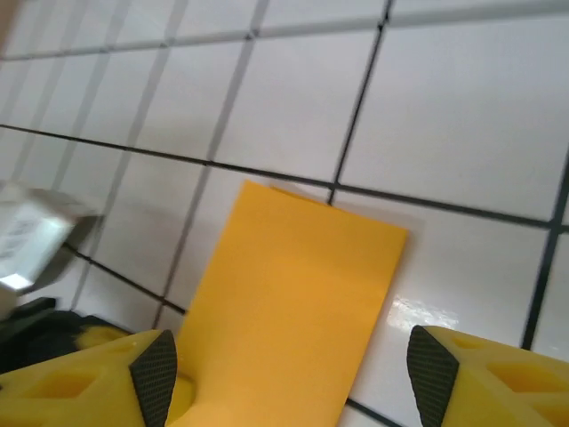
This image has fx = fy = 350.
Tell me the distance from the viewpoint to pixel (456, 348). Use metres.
Roughly 0.075 m.
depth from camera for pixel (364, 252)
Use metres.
0.177 m.
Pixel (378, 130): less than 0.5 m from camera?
Yes.
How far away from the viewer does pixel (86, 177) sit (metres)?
That's 0.327 m.
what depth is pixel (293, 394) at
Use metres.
Pixel (293, 394) sits about 0.178 m away.
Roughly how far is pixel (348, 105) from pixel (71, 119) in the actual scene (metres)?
Estimated: 0.315 m.
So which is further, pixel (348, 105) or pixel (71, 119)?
The more distant is pixel (71, 119).
